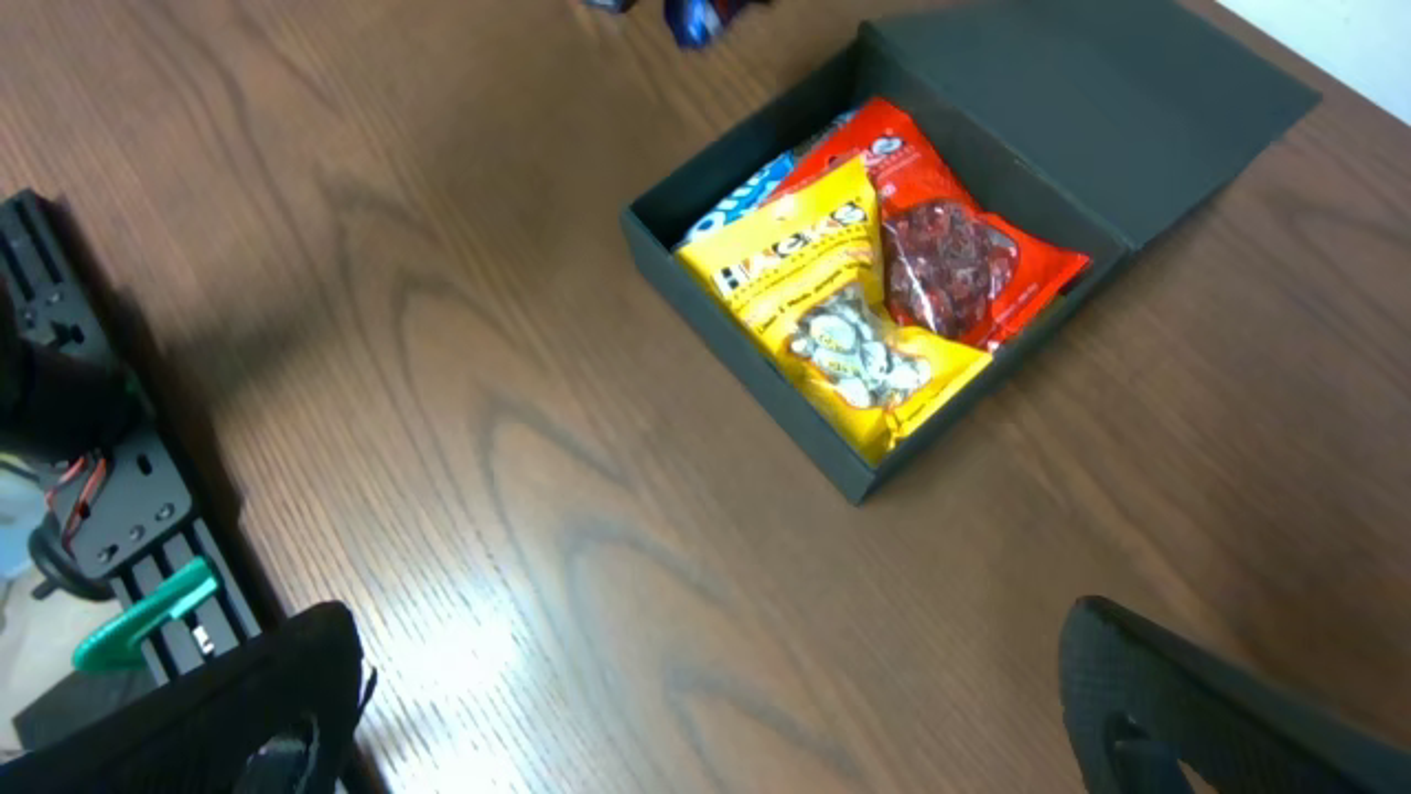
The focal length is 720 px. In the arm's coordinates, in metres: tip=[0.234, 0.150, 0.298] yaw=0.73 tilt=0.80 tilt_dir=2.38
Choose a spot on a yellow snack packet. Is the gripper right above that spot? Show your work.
Yellow snack packet: pixel (785, 265)
Spot straight below the gripper: (746, 664)
Gap right in the picture ≈ 0.025 m
Gap up in the picture ≈ 0.196 m
Picture right, in the arm's axes = (cos(yaw), sin(yaw)) = (cos(0.73), sin(0.73)) = (0.745, 0.667)
Picture up, in the arm's axes = (-sin(yaw), cos(yaw)) = (-0.667, 0.745)
Move = gap right * picture right + gap up * picture up = 0.025 * (0.745, 0.667) + 0.196 * (-0.667, 0.745) = (-0.112, 0.163) m
Goal = tip + move = (0.234, 0.150) + (-0.112, 0.163) = (0.122, 0.313) m
Length of the move = sqrt((-0.112)^2 + 0.163^2) = 0.198 m
Lined up (within 0.02 m)? 0.198 >= 0.02, so no
